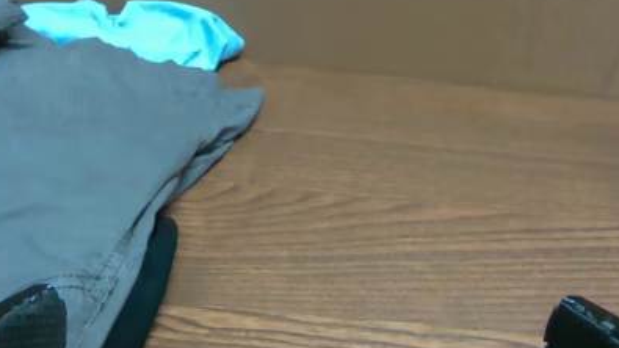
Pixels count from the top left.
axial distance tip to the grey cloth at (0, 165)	19.7 cm
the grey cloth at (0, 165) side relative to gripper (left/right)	left
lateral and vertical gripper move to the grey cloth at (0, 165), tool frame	18.8 cm to the left, 8.0 cm down
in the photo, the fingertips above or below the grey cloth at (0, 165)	below
